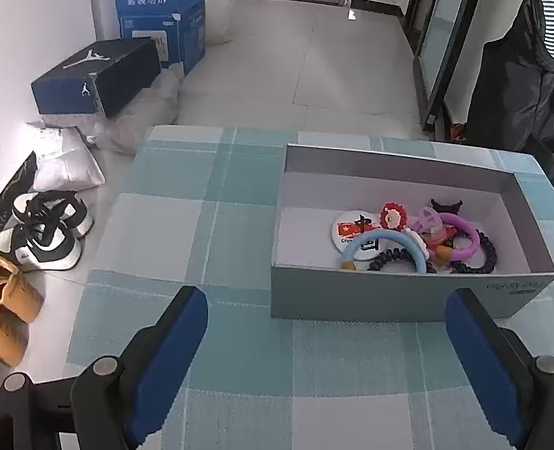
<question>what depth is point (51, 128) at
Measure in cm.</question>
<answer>It's roughly 81.5 centimetres from the lens.</answer>
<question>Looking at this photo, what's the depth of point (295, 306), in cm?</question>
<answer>Roughly 20.7 centimetres.</answer>
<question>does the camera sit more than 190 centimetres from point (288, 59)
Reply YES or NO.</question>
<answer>NO.</answer>
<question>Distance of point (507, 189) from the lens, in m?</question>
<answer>Somewhere near 0.236 metres.</answer>
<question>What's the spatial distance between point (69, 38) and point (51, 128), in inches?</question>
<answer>12.9 inches</answer>
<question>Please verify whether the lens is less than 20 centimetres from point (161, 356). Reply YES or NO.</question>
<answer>YES.</answer>
